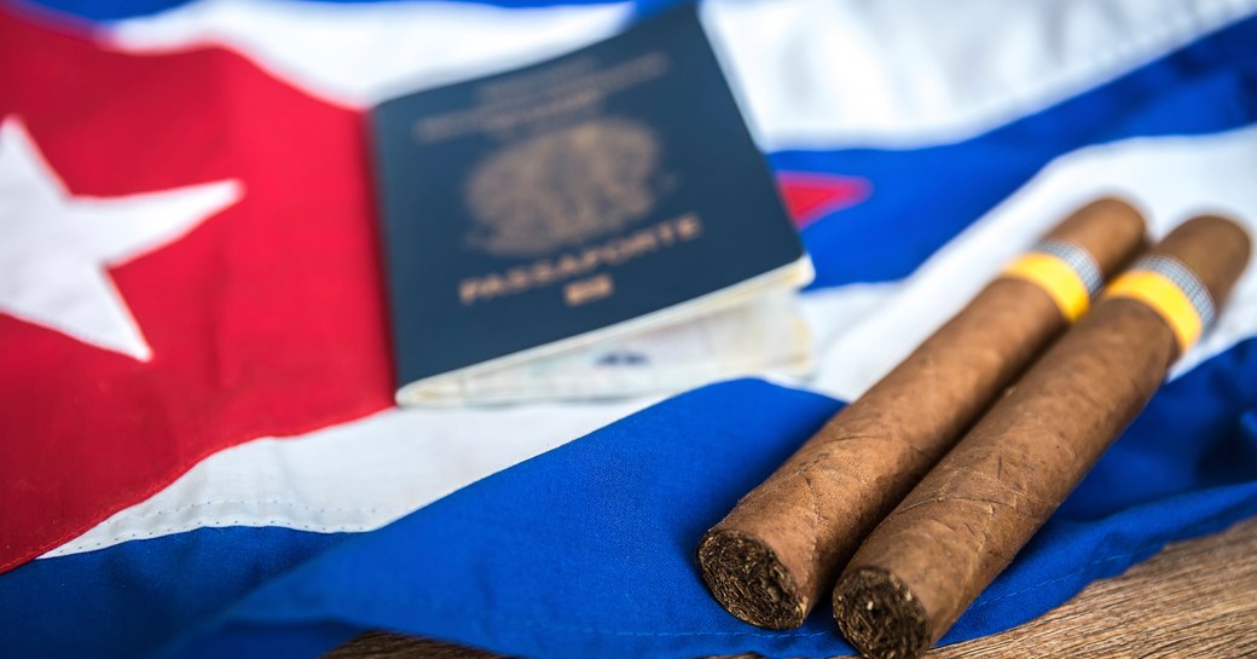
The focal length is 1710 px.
which nearer the cigar foot near (751,579) vs the cigar band near (1169,295) - The cigar foot.
the cigar near (905,426) grip opening - 1.6 centimeters.
the cigar near (905,426) observed depth - 29.3 centimeters.
Euclidean the cigar foot near (751,579)–the cigar band near (1169,295) - 10.4 centimeters.
